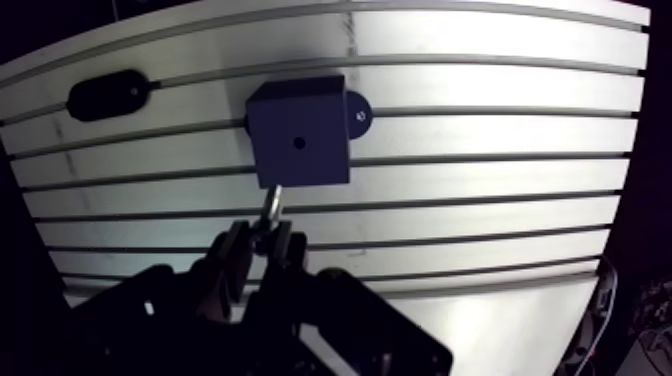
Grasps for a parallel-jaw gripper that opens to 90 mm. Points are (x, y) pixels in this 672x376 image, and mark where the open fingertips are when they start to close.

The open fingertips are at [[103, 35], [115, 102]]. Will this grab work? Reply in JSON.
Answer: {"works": false, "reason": "finger_hits_object"}

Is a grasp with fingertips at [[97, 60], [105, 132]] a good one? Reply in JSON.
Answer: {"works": true}

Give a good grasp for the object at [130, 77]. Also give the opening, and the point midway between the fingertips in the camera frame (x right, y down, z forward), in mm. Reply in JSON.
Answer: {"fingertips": [[101, 66], [114, 125]], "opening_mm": 67, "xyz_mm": [-236, -108, 342]}

